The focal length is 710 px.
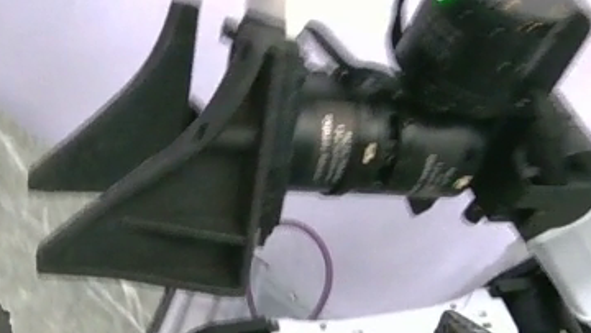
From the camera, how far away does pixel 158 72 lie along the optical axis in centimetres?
34.8

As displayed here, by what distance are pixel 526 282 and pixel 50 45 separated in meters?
0.511

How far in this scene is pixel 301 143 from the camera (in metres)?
0.309

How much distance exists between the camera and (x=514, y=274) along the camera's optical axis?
0.575 metres

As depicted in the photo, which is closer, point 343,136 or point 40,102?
point 343,136

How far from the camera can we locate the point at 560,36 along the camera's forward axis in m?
0.303

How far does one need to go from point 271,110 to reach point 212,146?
26mm

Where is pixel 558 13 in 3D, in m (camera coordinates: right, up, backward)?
(0.103, 0.059, -0.292)

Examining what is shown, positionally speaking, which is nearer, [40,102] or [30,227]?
[30,227]

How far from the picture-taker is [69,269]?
26.3cm

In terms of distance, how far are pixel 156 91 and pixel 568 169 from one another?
20.6cm

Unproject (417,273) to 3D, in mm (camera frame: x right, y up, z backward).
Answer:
(139, -123, -813)

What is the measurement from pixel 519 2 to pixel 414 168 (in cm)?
8.6

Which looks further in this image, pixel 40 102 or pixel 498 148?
pixel 40 102

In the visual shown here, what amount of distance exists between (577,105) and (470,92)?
44.2cm

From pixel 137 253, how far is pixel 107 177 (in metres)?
0.095

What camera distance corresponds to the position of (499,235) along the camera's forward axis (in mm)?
775

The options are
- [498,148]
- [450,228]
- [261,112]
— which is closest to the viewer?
[261,112]

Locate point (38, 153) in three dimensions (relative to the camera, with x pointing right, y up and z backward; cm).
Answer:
(-26.4, 1.3, -71.8)

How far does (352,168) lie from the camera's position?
0.323 metres

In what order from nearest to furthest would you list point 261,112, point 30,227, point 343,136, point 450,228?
point 261,112, point 343,136, point 30,227, point 450,228

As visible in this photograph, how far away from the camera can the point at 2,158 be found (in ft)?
2.224

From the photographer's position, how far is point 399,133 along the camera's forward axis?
32.8cm
